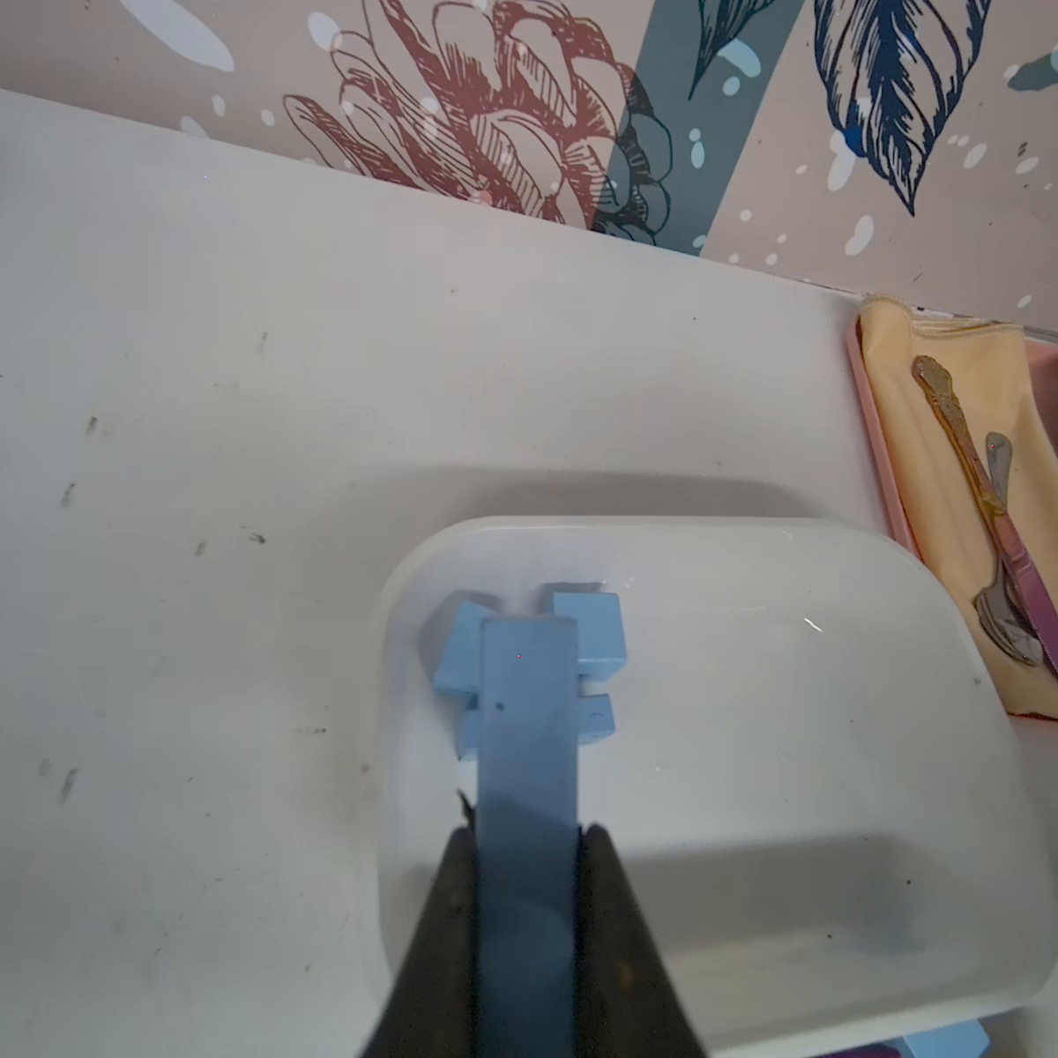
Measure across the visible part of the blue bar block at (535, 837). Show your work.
Actual size ≈ 1.4 cm
Edge pixels: (477, 837), (578, 837)
Size in the image = 578 - 477 = 101 px
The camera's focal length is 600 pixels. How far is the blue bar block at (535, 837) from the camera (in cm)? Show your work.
Depth = focal length · actual size / size in the image = 600 · 1.4 / 101 = 8.3 cm
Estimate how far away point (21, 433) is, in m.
0.274
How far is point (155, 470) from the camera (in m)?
0.280
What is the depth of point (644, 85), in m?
0.377
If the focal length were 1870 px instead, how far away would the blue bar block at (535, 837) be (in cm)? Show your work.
Depth = focal length · actual size / size in the image = 1870 · 1.4 / 101 = 25.9 cm
